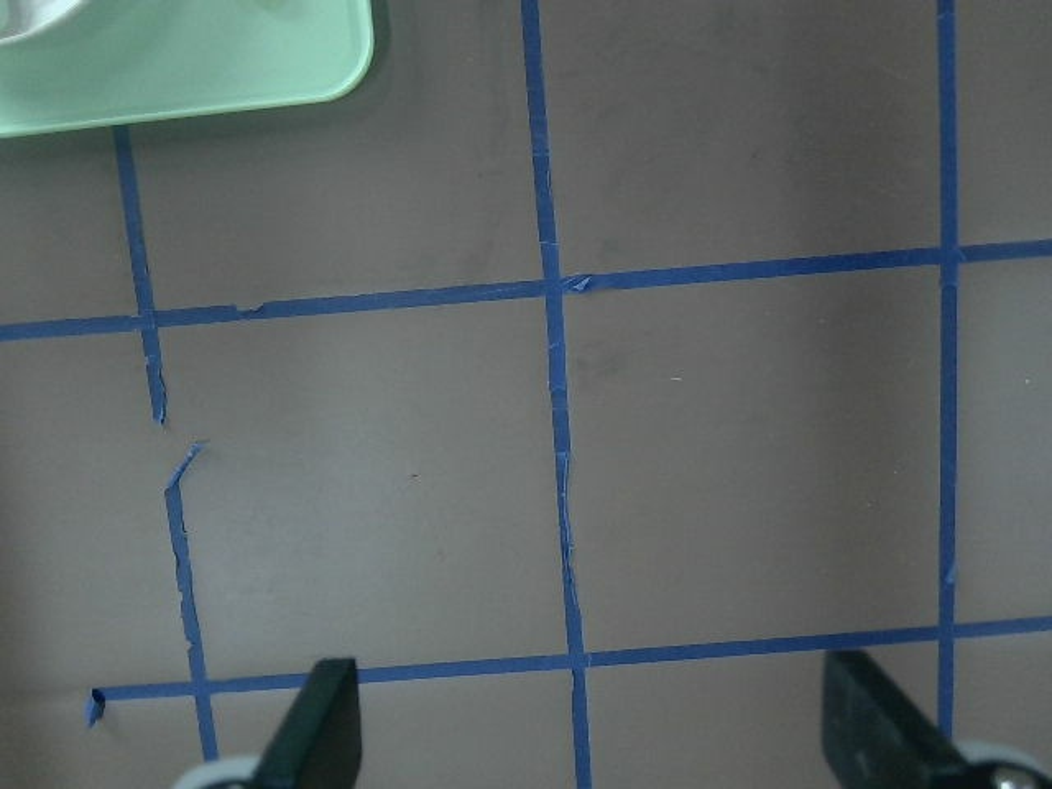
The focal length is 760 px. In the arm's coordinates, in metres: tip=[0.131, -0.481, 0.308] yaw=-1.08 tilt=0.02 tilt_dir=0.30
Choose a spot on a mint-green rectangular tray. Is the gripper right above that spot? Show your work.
Mint-green rectangular tray: at (129, 61)
Spot straight below the gripper: (551, 450)
Offset right in the image ≈ -0.236 m
Offset up in the image ≈ 0.234 m
Image right, in the arm's axes = (cos(yaw), sin(yaw)) = (cos(-1.08), sin(-1.08)) = (0.471, -0.882)
Image up, in the arm's axes = (-sin(yaw), cos(yaw)) = (0.882, 0.471)
Move = offset right × image right + offset up × image up = -0.236 × (0.471, -0.882) + 0.234 × (0.882, 0.471) = (0.095, 0.318) m
Goal = tip + move = (0.131, -0.481) + (0.095, 0.318) = (0.226, -0.163) m
Length of the move = √(0.095² + 0.318²) = 0.332 m
Lined up (within 0.02 m)? 0.332 ≥ 0.02, so no
